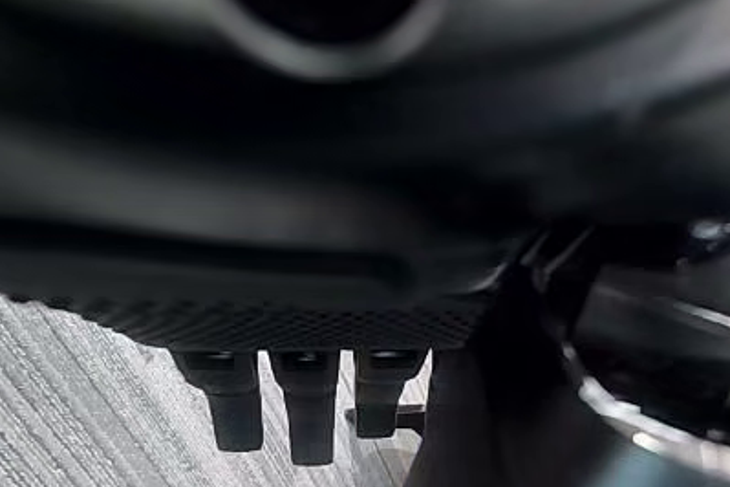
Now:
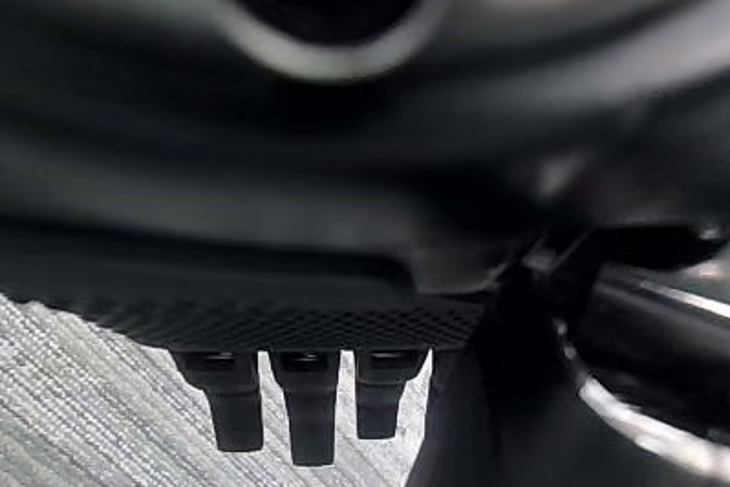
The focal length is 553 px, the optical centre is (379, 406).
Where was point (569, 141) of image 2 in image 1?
on the gripper
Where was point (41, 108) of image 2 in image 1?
on the gripper
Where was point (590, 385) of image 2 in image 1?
on the gripper
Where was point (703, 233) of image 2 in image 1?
on the gripper
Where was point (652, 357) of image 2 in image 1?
on the gripper
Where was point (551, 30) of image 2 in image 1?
on the gripper
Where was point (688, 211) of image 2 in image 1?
on the gripper
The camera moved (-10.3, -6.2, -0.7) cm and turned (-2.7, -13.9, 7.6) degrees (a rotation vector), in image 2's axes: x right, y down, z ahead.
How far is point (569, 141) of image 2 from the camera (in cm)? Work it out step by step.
Same point in image 1: it moves with the camera, so can't triangulate
Estimated depth: about 4.9 cm
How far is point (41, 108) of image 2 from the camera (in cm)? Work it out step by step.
Same point in image 1: it moves with the camera, so can't triangulate
Estimated depth: about 4.6 cm
